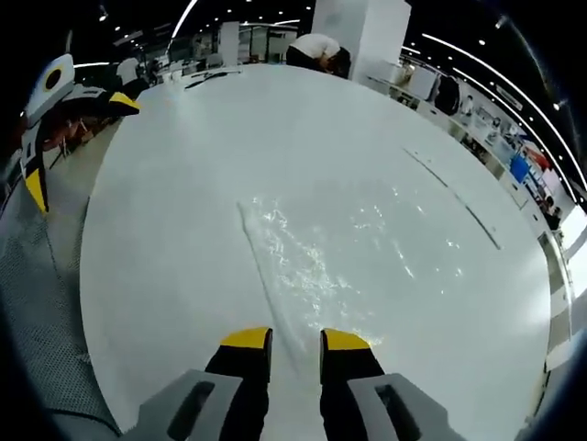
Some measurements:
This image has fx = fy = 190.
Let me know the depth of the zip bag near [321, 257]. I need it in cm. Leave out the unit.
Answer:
16.8
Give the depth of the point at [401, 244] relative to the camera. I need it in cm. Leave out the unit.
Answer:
18.7
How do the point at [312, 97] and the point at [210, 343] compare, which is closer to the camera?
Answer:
point at [210, 343]
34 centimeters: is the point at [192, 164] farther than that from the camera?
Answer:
No
